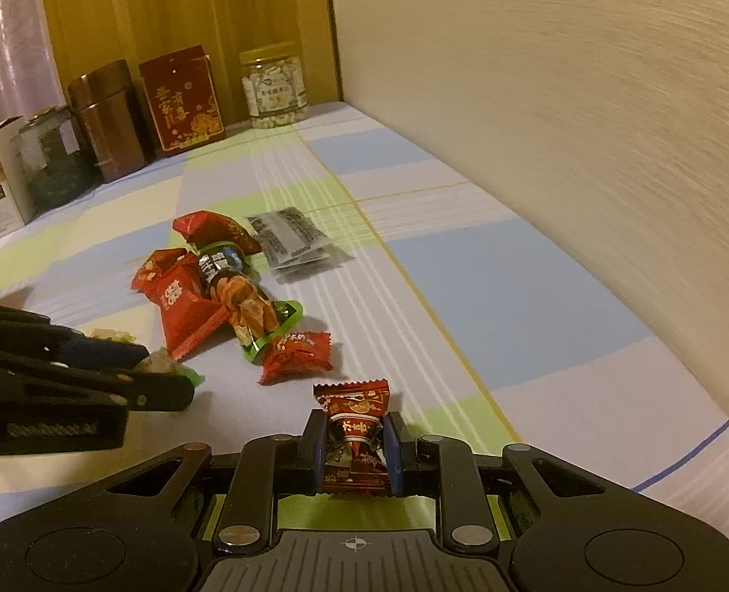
how far between the dark red candy at [354, 436] and the spot at [239, 357]
Reply in plain English. About 110 mm apart.
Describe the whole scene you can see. Your black gripper is closed around or positioned at a small dark red wrapped packet on a surface with a pastel plaid pattern. Behind it lie more wrapped packets in red, green and orange, along with a grey and clear sachet, and part of another black gripper shows at the left. Farther back are some jars, a brown canister and a red packet with gold designs, with a plain pale wall on the right.
The dark red candy at [354, 436]: less than 90 mm from camera? no
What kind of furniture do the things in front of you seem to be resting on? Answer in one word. Table
distance camera the spot at [318, 443]
Reply in plain English. Roughly 99 mm from the viewpoint.
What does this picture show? It shows a black gripper at a small dark red wrapped packet, with other colourful wrapped packets and some containers behind it on a pastel checked surface.
